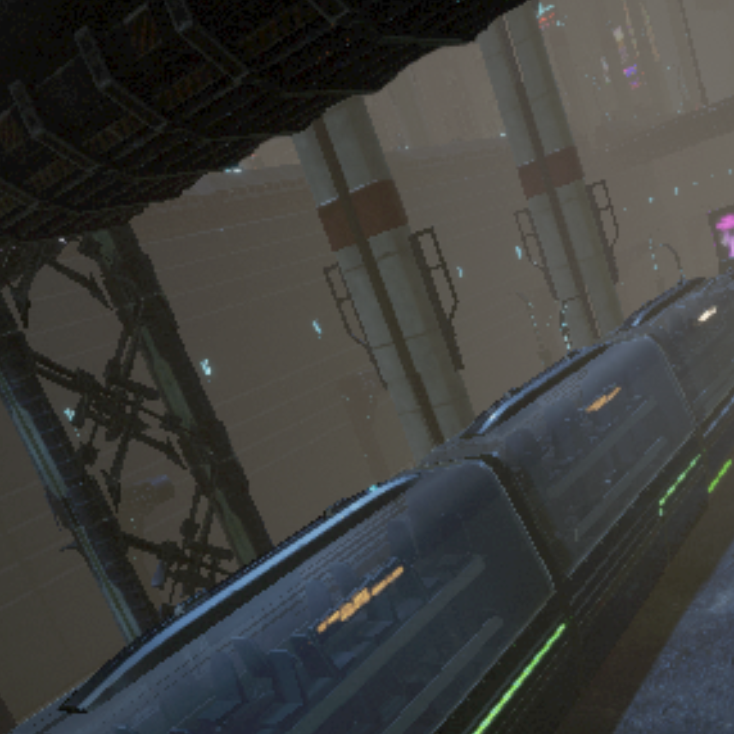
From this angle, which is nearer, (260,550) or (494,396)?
(260,550)

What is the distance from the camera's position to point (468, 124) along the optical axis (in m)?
67.6

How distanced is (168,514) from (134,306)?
16.0m

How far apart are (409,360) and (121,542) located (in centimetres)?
957

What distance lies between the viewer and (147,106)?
9.47 metres

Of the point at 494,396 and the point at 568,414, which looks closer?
the point at 568,414

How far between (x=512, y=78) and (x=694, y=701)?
21.6 metres

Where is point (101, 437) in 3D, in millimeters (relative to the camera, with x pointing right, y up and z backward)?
(-8306, -2516, -28600)

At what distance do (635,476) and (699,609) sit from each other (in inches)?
137

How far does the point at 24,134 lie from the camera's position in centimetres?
1056

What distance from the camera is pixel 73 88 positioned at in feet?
32.2

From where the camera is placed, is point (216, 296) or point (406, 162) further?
point (406, 162)

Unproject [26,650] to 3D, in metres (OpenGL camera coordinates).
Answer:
(-9.71, -8.45, -25.26)

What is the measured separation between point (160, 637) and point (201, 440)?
18.7 ft

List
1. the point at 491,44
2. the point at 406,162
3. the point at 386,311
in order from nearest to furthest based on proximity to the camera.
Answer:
1. the point at 386,311
2. the point at 491,44
3. the point at 406,162

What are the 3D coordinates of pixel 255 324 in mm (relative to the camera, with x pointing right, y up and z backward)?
(-4076, 1424, -34293)

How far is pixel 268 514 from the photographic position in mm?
32502

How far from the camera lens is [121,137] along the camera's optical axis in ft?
33.1

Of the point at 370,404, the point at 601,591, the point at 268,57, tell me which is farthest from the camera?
the point at 370,404

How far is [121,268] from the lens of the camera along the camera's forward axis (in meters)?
14.8

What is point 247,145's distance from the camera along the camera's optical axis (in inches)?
462

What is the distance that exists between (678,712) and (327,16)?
499 inches

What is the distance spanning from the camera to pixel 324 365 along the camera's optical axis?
36172 mm
